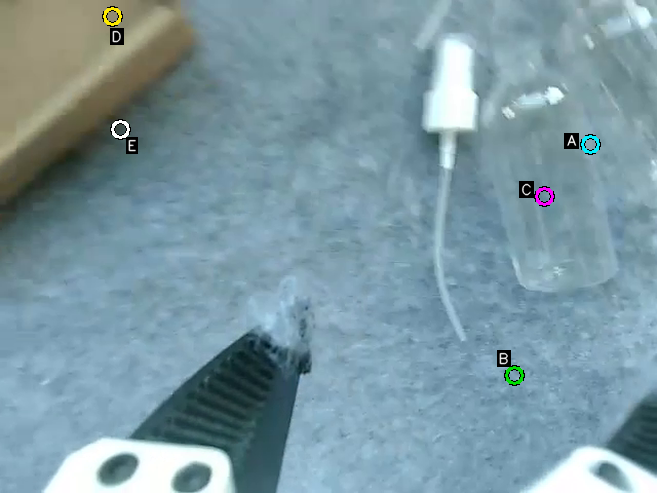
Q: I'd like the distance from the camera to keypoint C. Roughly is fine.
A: It's about 225 mm away.
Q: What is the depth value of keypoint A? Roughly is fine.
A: Looks like 221 mm.
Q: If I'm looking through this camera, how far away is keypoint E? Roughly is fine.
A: Maybe 224 mm.
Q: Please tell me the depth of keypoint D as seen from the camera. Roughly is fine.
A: It's 214 mm away.
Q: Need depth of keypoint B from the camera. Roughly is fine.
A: Estimated at 241 mm.
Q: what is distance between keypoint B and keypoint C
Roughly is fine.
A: ~93 mm
